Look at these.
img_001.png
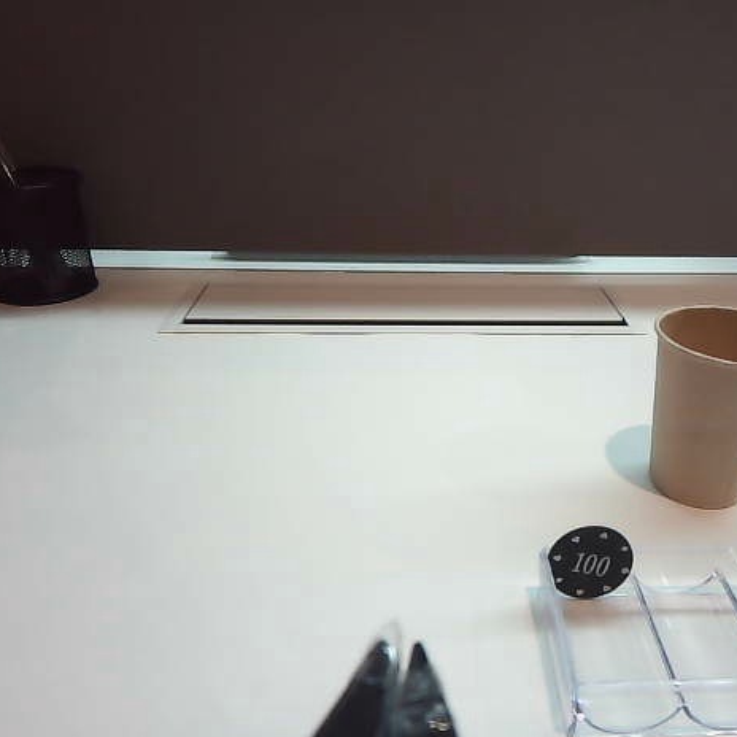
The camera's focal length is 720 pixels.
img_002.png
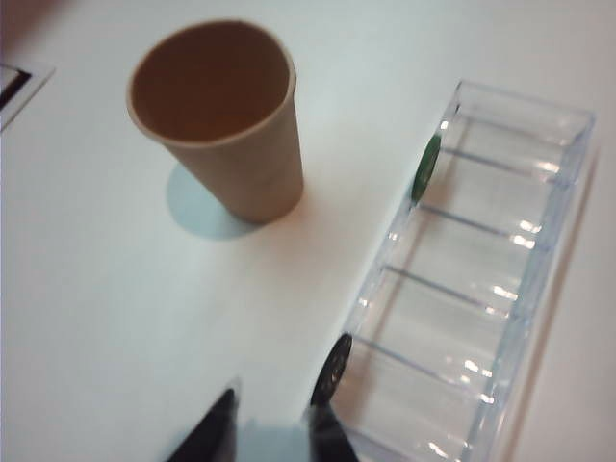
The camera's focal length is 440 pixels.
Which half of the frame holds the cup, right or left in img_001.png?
Right

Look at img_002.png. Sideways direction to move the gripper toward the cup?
Left

